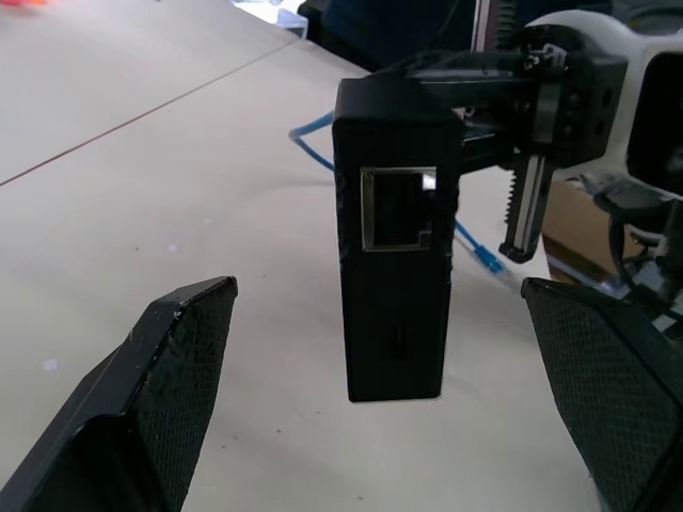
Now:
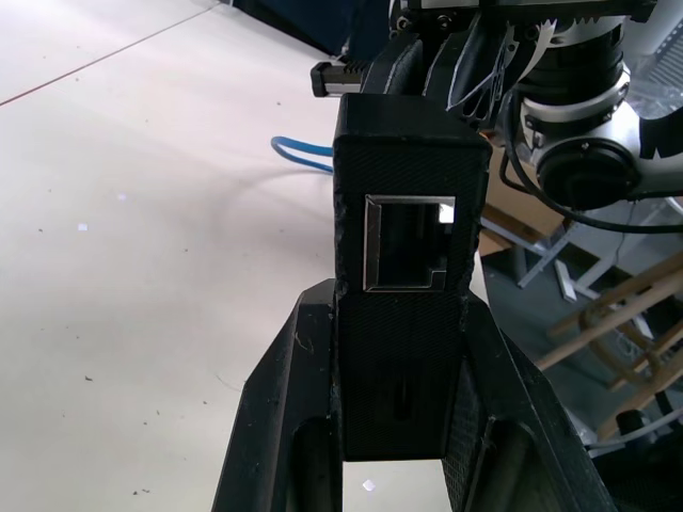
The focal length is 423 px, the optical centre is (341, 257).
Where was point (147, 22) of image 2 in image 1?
[232, 57]
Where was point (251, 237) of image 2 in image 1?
[325, 268]
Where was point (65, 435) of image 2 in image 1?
hidden
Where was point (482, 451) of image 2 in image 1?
on the gripper
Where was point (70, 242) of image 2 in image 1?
[159, 266]
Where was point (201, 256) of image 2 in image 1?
[277, 286]
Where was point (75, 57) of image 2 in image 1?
[168, 90]
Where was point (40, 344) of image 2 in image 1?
hidden
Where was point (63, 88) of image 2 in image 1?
[157, 118]
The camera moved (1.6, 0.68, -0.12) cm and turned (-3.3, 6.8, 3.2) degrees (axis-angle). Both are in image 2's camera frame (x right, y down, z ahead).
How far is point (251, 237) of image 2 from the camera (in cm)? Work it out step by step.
Match in image 1: (325, 268)
Lens distortion: small
Without the rotation = (325, 268) rotated by (3.3, -6.8, -3.2) degrees = (274, 246)
Disparity in x = 274 - 251 = 23 px
Pixels from centre = 274 - 341 = -67 px
Depth = (focal length × move right - pixels from centre × move ahead) / disparity = (423 × 1.6 - (-67) × (-0.12)) / 23 = (676.8 - 8.04) / 23 = 668.76 / 23 = 29.1 cm
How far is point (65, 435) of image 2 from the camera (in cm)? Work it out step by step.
Match in image 1: hidden, so can't triangulate
Estimated depth ≈ 16.6 cm
